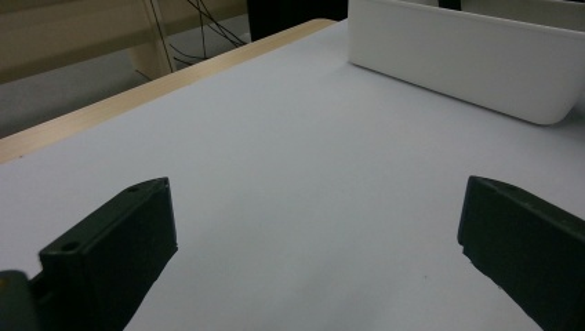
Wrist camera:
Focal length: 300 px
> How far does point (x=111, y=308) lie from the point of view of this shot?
0.06 metres.
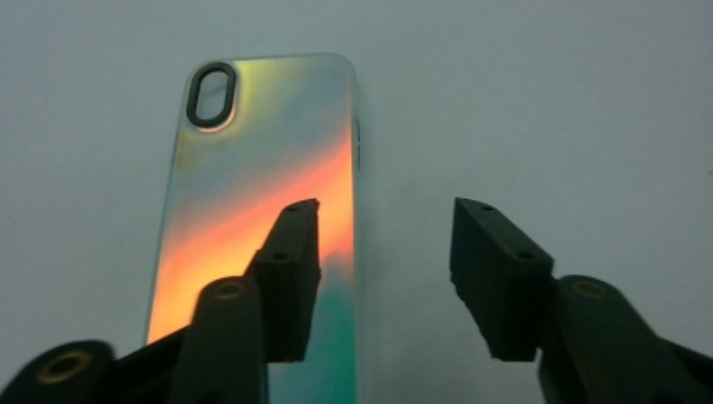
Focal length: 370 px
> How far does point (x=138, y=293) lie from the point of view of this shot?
0.13 metres.
